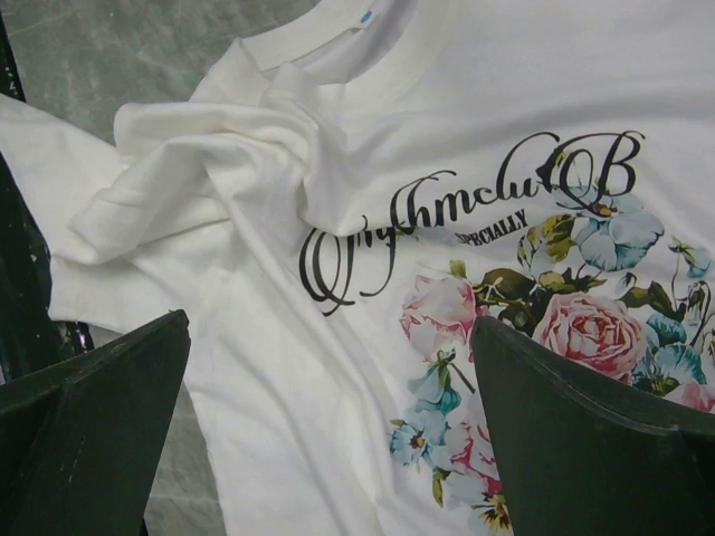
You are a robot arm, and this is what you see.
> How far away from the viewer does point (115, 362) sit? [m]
approximately 0.102m
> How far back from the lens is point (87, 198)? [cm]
approximately 31.1cm
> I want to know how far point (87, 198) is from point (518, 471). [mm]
approximately 307mm
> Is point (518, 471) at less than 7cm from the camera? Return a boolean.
false
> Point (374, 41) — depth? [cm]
approximately 30.5cm
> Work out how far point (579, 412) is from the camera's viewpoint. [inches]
approximately 3.2in
